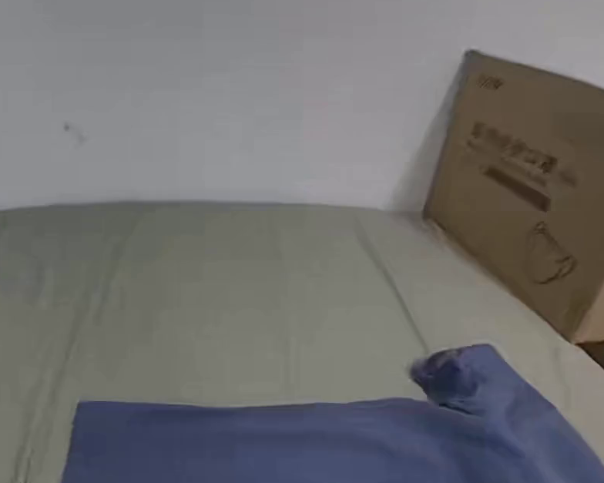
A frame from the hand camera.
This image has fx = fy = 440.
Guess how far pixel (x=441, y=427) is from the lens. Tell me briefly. 47.9 centimetres.
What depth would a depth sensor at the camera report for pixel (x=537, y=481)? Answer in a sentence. I'd estimate 42.4 centimetres.
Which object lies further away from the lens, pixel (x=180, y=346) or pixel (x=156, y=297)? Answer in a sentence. Pixel (x=156, y=297) is farther.
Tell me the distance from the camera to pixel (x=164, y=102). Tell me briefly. About 90.6 centimetres from the camera.
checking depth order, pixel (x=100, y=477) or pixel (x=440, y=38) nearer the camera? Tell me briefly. pixel (x=100, y=477)
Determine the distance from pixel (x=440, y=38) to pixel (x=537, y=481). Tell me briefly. Around 102.6 centimetres, point to point.
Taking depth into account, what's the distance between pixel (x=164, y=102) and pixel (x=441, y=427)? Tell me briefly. Around 82.0 centimetres, point to point.
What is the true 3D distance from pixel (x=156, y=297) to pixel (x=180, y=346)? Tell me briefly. Just about 12.0 centimetres.
